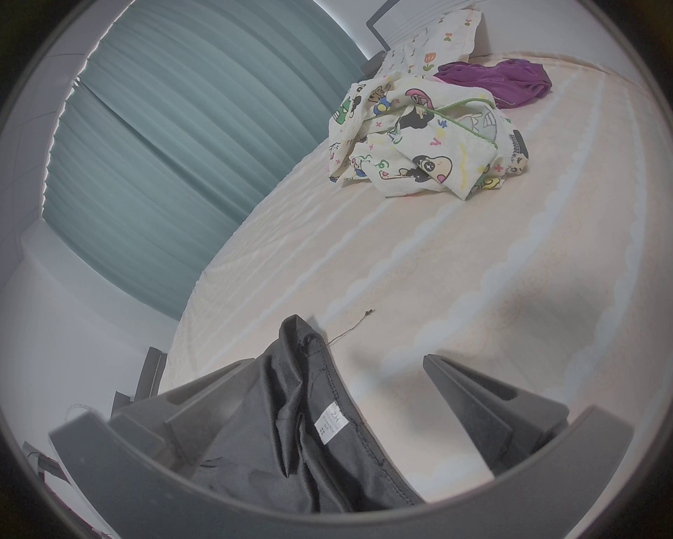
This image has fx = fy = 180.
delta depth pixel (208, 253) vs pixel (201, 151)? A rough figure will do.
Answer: 513 millimetres
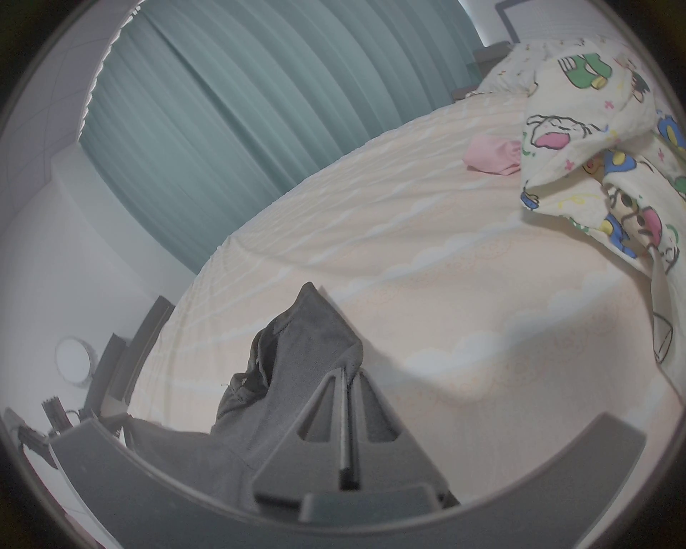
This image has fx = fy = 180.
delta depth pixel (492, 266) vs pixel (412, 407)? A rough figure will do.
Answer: 22 millimetres
